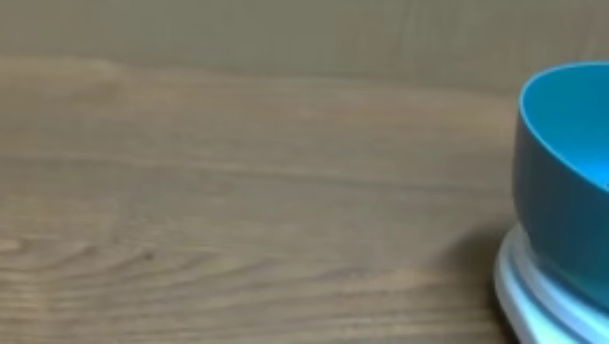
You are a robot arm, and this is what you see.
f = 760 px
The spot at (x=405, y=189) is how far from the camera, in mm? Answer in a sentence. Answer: Seen from the camera, the spot at (x=405, y=189) lies at a depth of 486 mm.
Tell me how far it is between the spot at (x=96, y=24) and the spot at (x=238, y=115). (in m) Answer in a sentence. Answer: The estimated distance from the spot at (x=238, y=115) to the spot at (x=96, y=24) is 0.144 m.
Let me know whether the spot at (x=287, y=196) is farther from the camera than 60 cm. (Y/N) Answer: N
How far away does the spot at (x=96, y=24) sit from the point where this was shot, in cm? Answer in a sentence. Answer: The distance between the lens and the spot at (x=96, y=24) is 58.2 cm.
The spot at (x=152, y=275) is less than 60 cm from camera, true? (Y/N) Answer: Y
